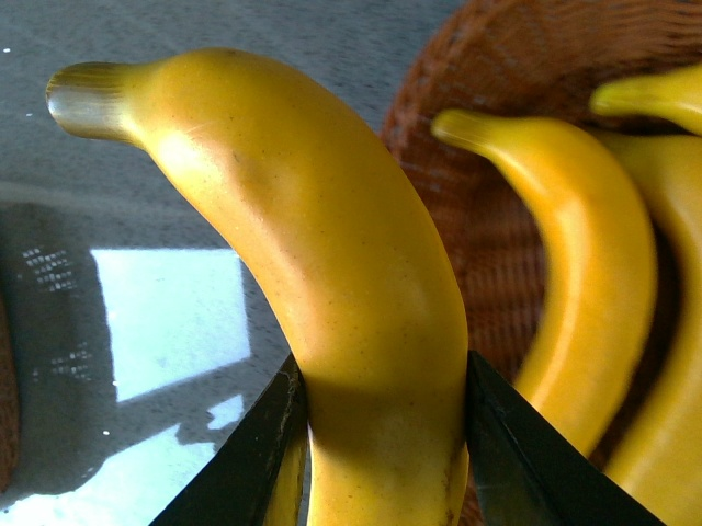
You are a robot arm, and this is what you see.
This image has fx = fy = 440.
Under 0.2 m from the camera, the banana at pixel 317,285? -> yes
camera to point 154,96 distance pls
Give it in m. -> 0.089 m
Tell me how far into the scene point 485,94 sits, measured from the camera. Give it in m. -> 0.206 m
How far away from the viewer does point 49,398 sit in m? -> 0.392 m
